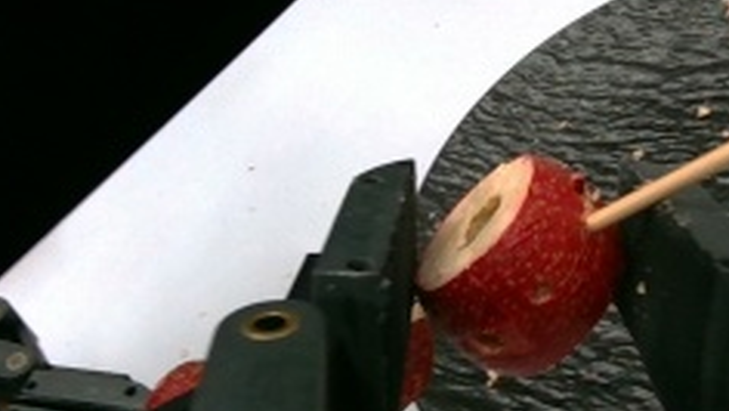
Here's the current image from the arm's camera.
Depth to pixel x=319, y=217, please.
13.0 in

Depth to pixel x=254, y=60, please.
20.3 in

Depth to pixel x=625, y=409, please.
6.5 in

